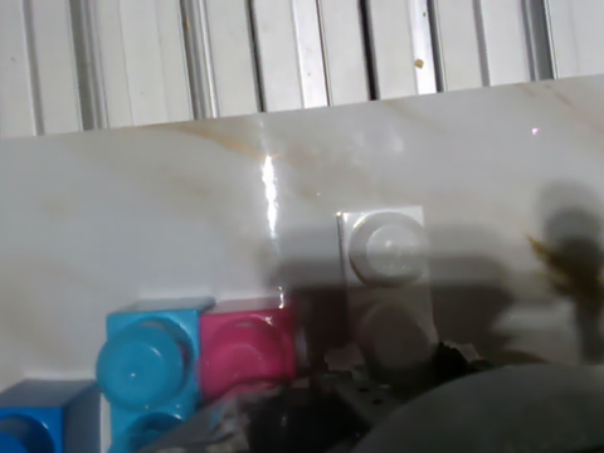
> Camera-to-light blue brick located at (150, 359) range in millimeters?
174
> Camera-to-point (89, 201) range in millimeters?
230
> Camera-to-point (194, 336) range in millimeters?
188
